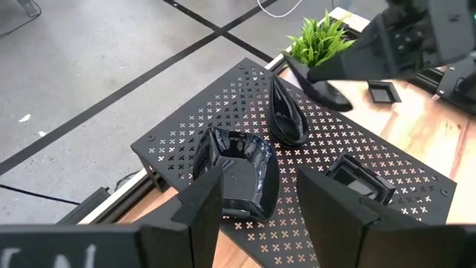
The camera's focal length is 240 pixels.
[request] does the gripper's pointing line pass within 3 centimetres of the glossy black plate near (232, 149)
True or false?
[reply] false
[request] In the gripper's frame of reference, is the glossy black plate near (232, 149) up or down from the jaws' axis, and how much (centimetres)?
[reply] 4.7 centimetres down
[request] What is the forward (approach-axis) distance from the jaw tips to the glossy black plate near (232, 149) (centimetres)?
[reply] 14.5 centimetres
